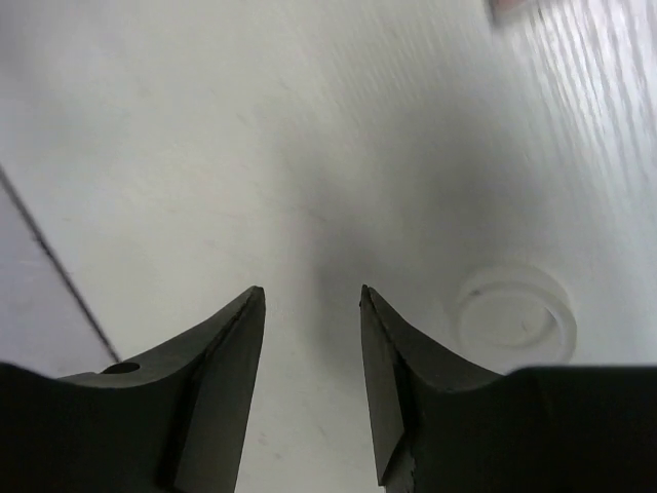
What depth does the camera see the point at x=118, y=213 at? The point at x=118, y=213 sits about 261 mm away.
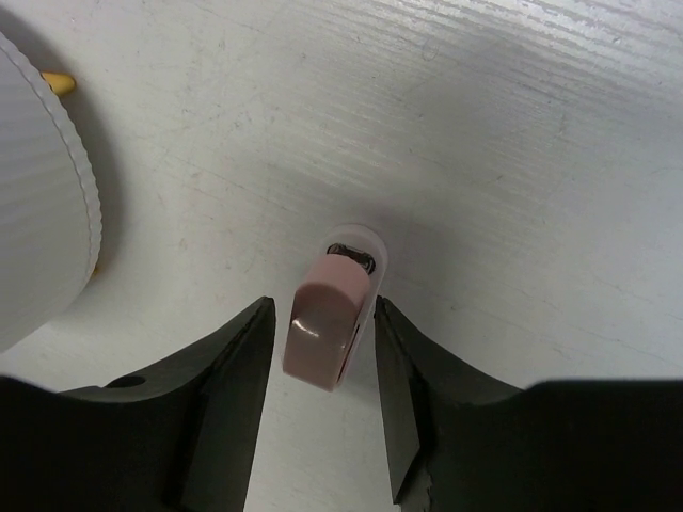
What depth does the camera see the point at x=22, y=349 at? The point at x=22, y=349 sits about 259 mm away.
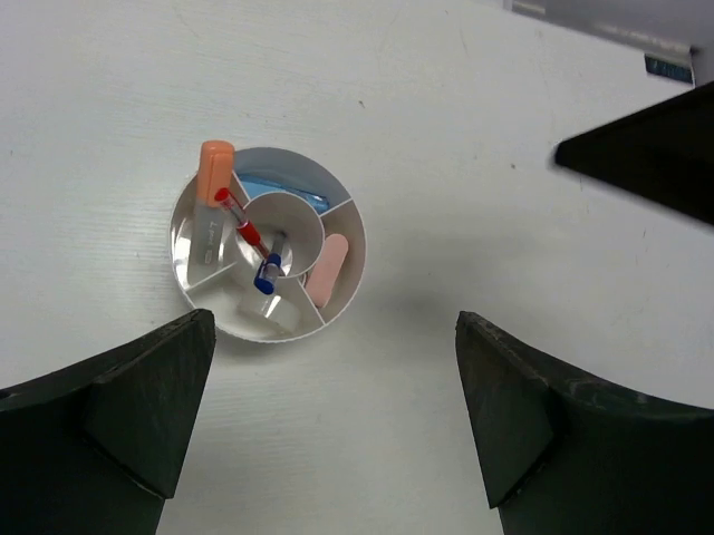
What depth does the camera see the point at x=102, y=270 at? The point at x=102, y=270 sits about 364 mm away.
